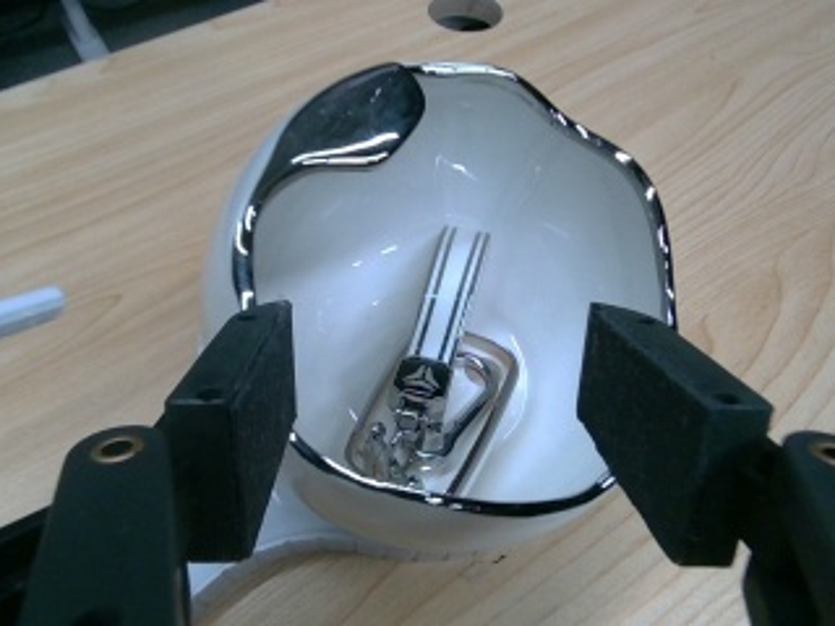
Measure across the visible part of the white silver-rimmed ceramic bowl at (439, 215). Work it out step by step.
True size ≈ 13.5 cm
Opposite edges: (347, 531), (521, 81)
Size in pixels = √((521 - 347)² + (531 - 81)²) = 482 px
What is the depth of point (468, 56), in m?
0.35
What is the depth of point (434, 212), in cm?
19.8
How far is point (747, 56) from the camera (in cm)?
35.4
